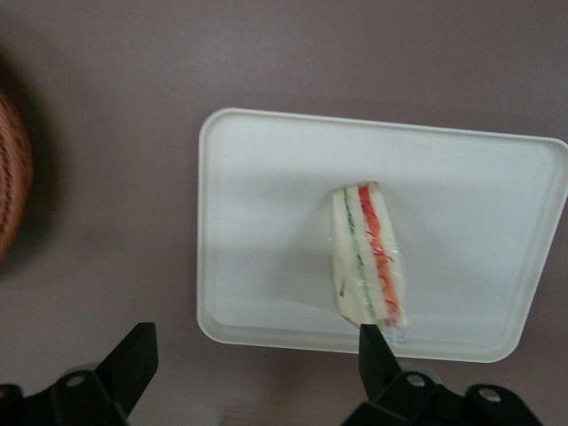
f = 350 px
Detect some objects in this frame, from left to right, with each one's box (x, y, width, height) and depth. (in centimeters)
- brown woven basket: [0, 90, 33, 168], 30.0 cm
- white rectangular tray: [197, 109, 371, 253], 36.6 cm
- wrapped sandwich: [333, 182, 75, 158], 30.4 cm

